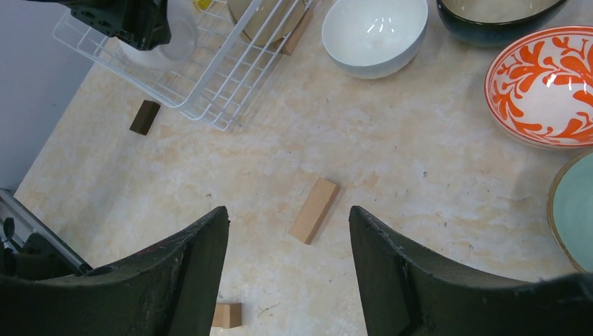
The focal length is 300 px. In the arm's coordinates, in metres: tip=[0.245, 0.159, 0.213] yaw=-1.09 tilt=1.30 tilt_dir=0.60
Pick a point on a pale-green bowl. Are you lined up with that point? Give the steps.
Pale-green bowl: pixel (577, 211)
Where the gripper would land if lowered straight down: (363, 259)
Offset right in the image ≈ 0.181 m
Offset up in the image ≈ 0.026 m
Image right, in the arm's axes = (cos(yaw), sin(yaw)) = (cos(-1.09), sin(-1.09)) = (0.462, -0.887)
Image up, in the arm's axes = (-sin(yaw), cos(yaw)) = (0.887, 0.462)
Move = offset right × image right + offset up × image up = 0.181 × (0.462, -0.887) + 0.026 × (0.887, 0.462) = (0.107, -0.149) m
Target = tip + move = (0.245, 0.159) + (0.107, -0.149) = (0.352, 0.010) m
Length of the move = √(0.107² + (-0.149)²) = 0.183 m
Lined up (within 0.02 m)? 0.183 ≥ 0.02, so no
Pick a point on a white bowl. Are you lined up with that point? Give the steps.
White bowl: pixel (176, 35)
Where the gripper would land if lowered straight down: (363, 259)
Offset right in the image ≈ -0.185 m
Offset up in the image ≈ 0.261 m
Image right, in the arm's axes = (cos(yaw), sin(yaw)) = (cos(-1.09), sin(-1.09)) = (0.462, -0.887)
Image up, in the arm's axes = (-sin(yaw), cos(yaw)) = (0.887, 0.462)
Move = offset right × image right + offset up × image up = -0.185 × (0.462, -0.887) + 0.261 × (0.887, 0.462) = (0.146, 0.285) m
Target = tip + move = (0.245, 0.159) + (0.146, 0.285) = (0.391, 0.444) m
Length of the move = √(0.146² + 0.285²) = 0.320 m
Lined up (within 0.02 m)? 0.320 ≥ 0.02, so no
